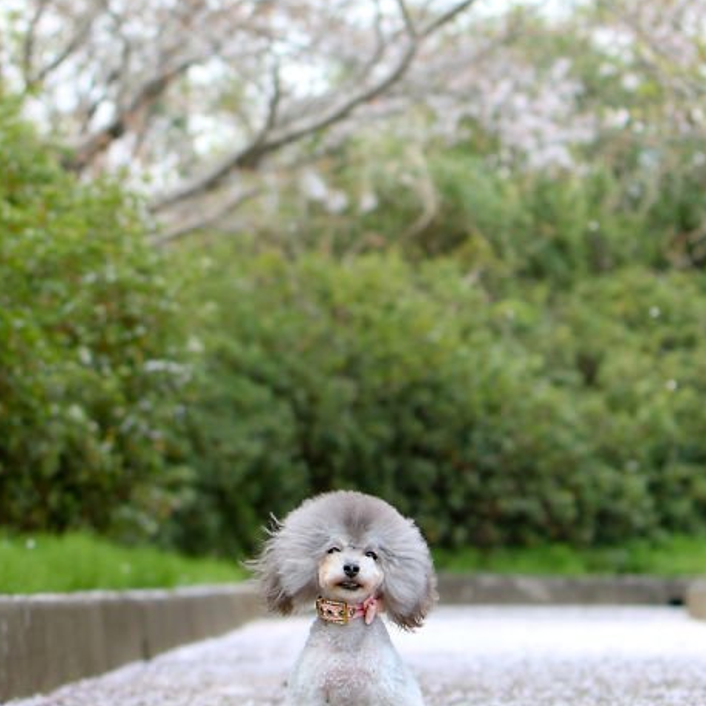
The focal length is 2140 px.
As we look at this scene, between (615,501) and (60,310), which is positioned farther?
(615,501)

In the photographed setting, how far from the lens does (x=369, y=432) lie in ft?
94.5

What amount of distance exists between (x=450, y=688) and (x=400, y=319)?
1824 centimetres

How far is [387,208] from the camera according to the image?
117ft

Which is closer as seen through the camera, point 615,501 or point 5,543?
point 5,543

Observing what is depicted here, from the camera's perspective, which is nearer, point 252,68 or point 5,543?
point 5,543

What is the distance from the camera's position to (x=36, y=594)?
39.1 feet

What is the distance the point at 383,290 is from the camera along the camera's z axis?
29885 millimetres

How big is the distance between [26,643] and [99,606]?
2.20m

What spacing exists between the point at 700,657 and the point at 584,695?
393 centimetres

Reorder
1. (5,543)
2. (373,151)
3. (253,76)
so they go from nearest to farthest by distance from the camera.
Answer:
1. (5,543)
2. (253,76)
3. (373,151)

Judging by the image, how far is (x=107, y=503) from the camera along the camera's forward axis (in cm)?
1882

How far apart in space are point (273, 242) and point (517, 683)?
22140 millimetres

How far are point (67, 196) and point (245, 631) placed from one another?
586cm

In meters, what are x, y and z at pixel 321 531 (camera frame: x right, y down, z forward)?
(-0.09, 0.50, 5.99)

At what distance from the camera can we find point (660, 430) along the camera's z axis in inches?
1240

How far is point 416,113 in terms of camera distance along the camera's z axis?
2846 cm

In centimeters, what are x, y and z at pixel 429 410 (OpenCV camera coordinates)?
(105, 79, 2938)

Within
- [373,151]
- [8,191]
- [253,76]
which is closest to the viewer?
[8,191]

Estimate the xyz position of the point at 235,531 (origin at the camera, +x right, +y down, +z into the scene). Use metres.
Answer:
(-1.57, 2.38, 28.58)

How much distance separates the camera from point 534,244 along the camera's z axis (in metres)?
36.5

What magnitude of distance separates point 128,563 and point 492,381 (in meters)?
13.4

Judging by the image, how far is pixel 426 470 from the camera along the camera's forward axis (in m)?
29.1
